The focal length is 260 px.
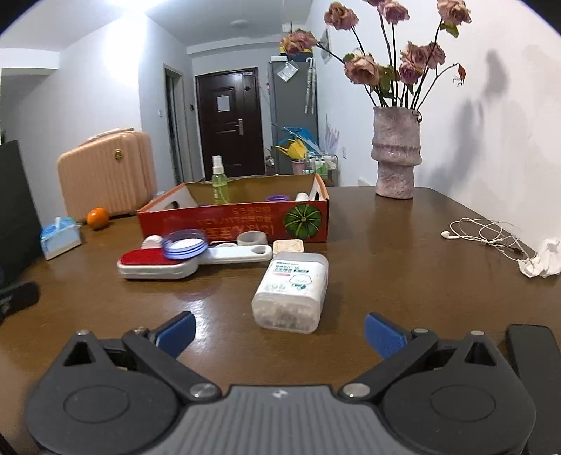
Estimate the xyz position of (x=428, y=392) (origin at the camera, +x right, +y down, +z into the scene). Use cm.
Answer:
(3.9, 3.7, 5.4)

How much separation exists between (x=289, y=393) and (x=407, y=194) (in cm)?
67.6

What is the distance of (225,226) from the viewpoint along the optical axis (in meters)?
0.410

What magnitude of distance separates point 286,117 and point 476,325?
3136 millimetres

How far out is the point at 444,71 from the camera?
0.518 metres

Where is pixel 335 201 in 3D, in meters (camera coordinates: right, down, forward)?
(0.133, -0.120, 0.618)

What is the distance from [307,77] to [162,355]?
3323 millimetres

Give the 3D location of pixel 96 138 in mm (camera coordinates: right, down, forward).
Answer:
(-563, -345, 594)

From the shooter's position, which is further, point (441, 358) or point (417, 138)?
point (417, 138)

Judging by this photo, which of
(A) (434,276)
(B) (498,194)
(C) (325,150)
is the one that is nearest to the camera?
(A) (434,276)

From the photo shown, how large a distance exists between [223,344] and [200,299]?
84mm

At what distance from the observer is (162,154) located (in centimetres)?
300.7

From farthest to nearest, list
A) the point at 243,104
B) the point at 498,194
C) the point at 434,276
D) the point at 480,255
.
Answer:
the point at 243,104 > the point at 498,194 > the point at 480,255 > the point at 434,276

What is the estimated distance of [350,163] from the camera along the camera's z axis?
69.88 inches

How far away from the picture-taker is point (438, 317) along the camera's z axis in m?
0.239

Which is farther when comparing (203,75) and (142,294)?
(203,75)

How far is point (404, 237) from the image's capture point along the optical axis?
0.421m

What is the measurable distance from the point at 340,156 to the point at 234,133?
317.6 cm

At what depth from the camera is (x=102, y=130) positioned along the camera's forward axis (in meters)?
2.286

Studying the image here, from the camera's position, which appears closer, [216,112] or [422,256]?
[422,256]

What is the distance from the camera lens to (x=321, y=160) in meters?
1.988

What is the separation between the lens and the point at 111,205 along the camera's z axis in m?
0.622

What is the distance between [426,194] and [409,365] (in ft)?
2.491
